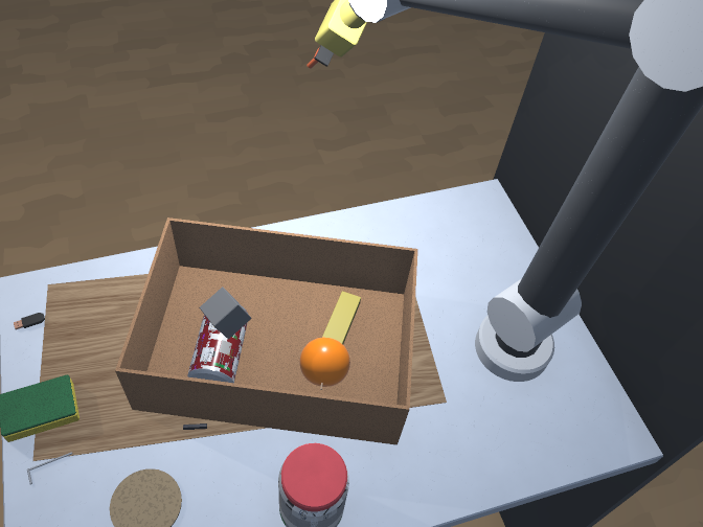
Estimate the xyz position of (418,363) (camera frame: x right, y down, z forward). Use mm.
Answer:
(103, 152, 1040)

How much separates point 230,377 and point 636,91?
62.0 cm

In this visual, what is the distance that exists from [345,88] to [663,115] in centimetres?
196.3

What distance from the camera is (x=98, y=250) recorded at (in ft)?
6.514

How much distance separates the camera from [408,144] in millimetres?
2348

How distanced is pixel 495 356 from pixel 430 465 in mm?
191

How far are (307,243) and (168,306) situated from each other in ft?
0.800

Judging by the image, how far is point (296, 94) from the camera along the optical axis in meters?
2.461

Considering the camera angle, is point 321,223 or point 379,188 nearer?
point 321,223

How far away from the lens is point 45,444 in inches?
36.17

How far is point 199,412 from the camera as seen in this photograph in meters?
0.941

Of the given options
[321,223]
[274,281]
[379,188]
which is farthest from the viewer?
[379,188]

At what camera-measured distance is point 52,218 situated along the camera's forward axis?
2044 millimetres

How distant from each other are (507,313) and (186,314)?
0.486 m

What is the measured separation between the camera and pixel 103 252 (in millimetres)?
1982

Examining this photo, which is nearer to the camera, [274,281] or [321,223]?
[274,281]

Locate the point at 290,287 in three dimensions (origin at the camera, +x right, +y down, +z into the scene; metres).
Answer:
(-0.100, 0.038, 1.101)

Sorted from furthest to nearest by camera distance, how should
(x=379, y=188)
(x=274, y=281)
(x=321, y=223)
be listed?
(x=379, y=188) → (x=321, y=223) → (x=274, y=281)

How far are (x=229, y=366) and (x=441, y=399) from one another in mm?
315

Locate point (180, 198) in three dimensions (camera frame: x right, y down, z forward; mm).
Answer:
(-541, -207, 2129)

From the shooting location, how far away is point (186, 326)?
1.042 metres

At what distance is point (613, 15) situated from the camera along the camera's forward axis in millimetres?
616
